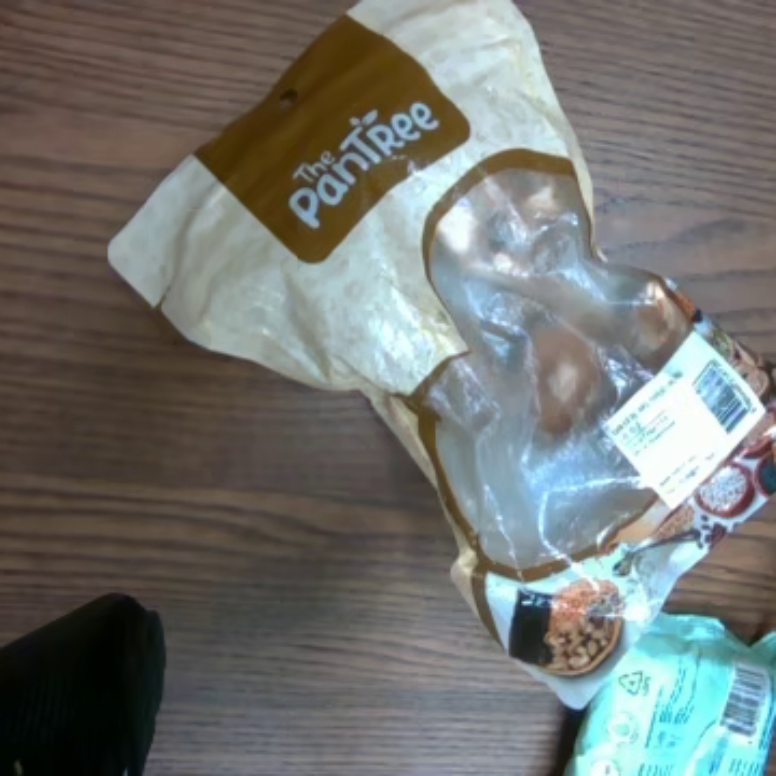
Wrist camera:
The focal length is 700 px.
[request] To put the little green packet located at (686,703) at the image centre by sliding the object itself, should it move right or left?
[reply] Left.
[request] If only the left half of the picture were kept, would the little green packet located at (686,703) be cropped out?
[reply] Yes.
